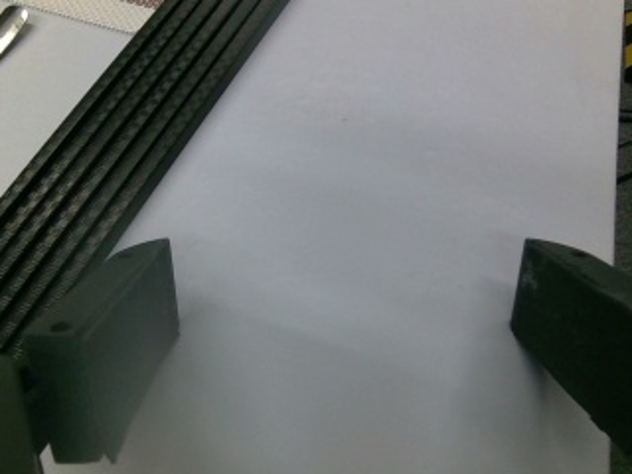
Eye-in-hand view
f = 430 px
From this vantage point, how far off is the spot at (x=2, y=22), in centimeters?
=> 14.4 centimeters
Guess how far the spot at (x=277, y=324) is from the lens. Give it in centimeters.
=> 10.2 centimeters
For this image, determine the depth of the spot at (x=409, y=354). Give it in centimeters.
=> 9.9 centimeters
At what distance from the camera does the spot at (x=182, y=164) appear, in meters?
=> 0.122 meters
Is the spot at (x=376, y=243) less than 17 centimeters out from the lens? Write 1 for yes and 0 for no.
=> 1
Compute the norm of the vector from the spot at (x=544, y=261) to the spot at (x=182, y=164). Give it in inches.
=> 3.7 inches
